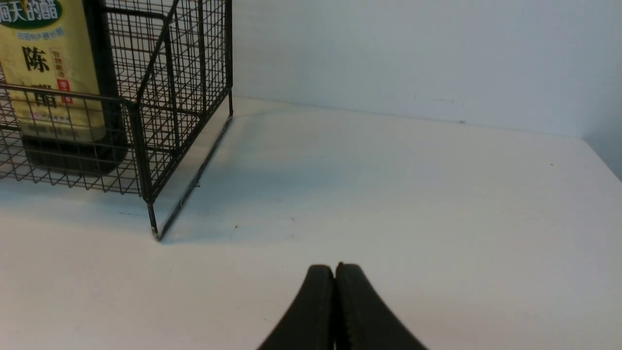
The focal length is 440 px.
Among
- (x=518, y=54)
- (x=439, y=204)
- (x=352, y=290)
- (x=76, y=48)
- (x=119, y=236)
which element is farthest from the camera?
(x=518, y=54)

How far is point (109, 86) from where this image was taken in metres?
0.325

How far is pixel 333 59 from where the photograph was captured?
1.811 feet

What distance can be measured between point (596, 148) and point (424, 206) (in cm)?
30.2

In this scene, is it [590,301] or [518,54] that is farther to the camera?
[518,54]

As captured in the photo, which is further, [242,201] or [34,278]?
[242,201]

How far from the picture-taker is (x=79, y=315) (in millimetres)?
297

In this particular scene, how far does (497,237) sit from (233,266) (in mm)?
231

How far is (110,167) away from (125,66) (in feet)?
0.857

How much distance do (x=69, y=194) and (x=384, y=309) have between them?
0.394 metres

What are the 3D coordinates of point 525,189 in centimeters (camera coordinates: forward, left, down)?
(46.1, -21.3, 0.7)

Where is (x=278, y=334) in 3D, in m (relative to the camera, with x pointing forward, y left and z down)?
(0.082, 0.008, 0.028)

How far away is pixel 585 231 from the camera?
1.345 ft

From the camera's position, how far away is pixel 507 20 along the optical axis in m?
0.499

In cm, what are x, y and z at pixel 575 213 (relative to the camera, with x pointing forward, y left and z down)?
(43.2, -24.9, 3.0)

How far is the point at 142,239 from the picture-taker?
36.1 cm

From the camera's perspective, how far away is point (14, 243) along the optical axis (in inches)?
13.64

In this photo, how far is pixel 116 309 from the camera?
0.303 metres

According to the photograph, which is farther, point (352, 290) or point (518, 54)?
point (518, 54)

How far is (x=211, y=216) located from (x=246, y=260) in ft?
0.211

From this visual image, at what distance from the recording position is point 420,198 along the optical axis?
17.17 inches

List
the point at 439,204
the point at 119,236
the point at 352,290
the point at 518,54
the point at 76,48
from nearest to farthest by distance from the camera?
1. the point at 352,290
2. the point at 76,48
3. the point at 119,236
4. the point at 439,204
5. the point at 518,54

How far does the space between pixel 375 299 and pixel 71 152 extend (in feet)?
1.056
